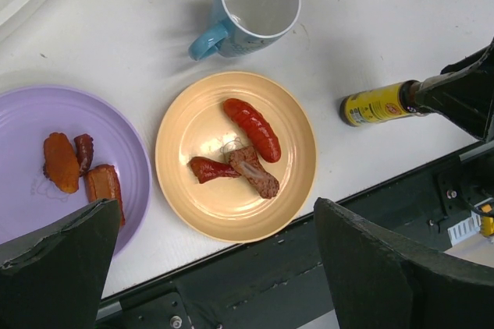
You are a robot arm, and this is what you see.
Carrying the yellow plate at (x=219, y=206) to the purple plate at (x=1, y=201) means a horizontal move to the left in the frame.
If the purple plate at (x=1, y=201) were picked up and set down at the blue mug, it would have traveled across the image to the right.
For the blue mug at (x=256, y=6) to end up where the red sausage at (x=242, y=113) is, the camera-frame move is 1.5 cm left, 11.9 cm down and 1.4 cm forward.
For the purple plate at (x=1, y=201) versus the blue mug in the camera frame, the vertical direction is down.
